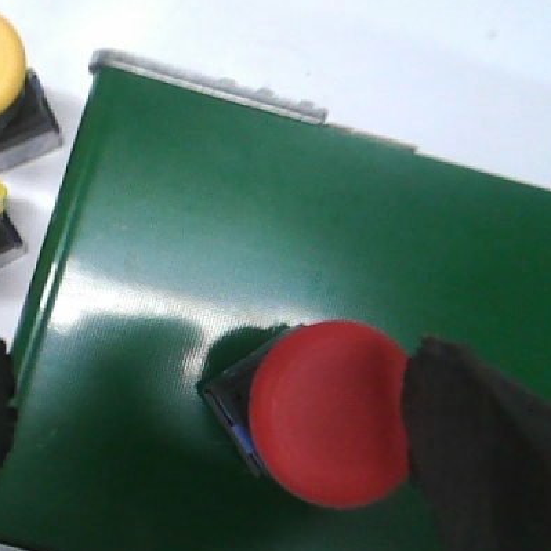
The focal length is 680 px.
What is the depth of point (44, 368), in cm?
21.1
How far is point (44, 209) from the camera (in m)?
0.287
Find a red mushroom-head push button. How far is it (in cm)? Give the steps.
Pixel: (330, 413)
Endpoints: (279, 335), (383, 496)
Size in the image = √((383 - 279)² + (496 - 335)²) = 192 px
Actual size ≈ 4.0 cm
Distance from the camera = focal length · actual size / size in the image = 680 · 4.0 / 192 = 14.2 cm
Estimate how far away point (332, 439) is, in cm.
14.6
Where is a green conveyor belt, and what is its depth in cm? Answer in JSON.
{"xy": [187, 247], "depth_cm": 21.9}
